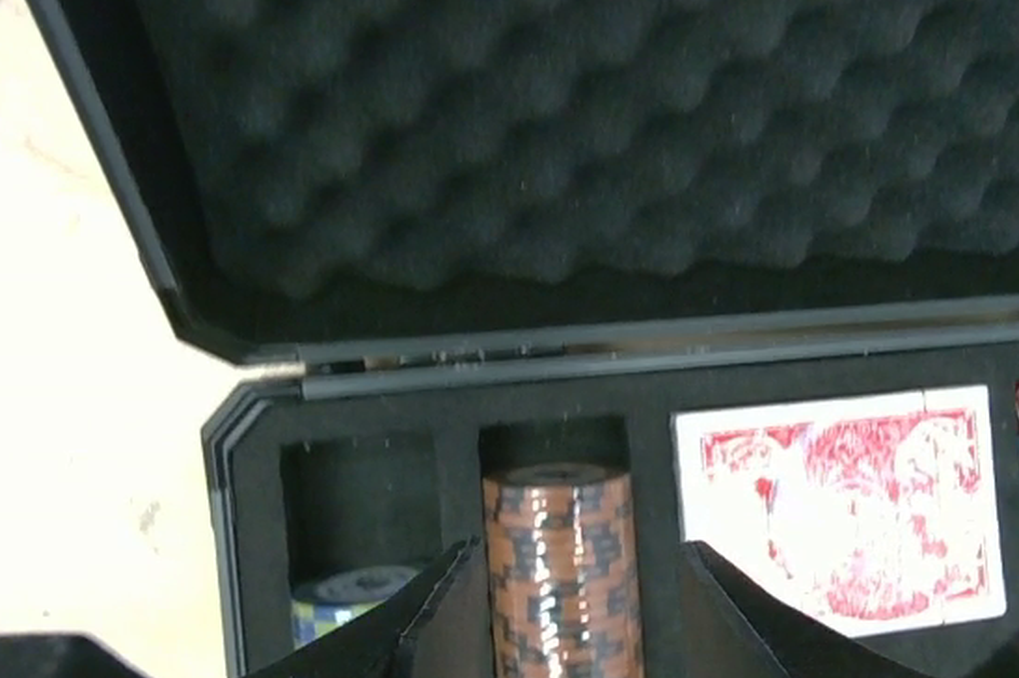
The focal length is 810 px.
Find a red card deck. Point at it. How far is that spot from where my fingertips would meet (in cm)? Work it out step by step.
Where the fingertips would meet: pixel (581, 550), depth ~ 14.6 cm
Red card deck: pixel (839, 505), depth ~ 21.7 cm
Forward = object depth - fingertip depth = 21.7 - 14.6 = 7.1 cm
Right of the fingertips ~ 6.8 cm
Down from the fingertips ~ 0.6 cm
Straight-line distance = sqrt(forward**2 + right**2 + down**2) = sqrt(7.1**2 + 6.8**2 + 0.6**2) = 9.8 cm
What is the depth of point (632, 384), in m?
0.220
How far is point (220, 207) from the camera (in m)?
0.191
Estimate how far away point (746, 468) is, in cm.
21.7
